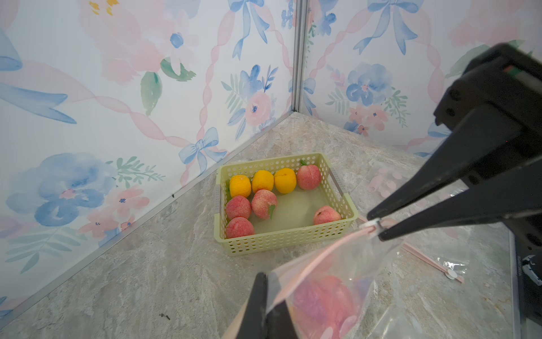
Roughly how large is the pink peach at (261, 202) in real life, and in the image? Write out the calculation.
Physical span ≈ 5.7 cm
Edges: (252, 199), (275, 208)
Span in pixels = √((275 - 252)² + (208 - 199)²) = 25 px
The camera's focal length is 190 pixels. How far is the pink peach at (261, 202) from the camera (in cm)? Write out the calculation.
Distance = focal length · physical span / span in pixels = 190 · 5.7 / 25 = 43.3 cm
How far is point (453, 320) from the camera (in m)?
0.332
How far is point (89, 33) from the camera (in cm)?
32.4
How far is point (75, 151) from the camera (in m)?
0.366
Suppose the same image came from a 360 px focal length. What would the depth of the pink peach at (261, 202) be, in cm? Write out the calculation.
Distance = focal length · physical span / span in pixels = 360 · 5.7 / 25 = 82.1 cm
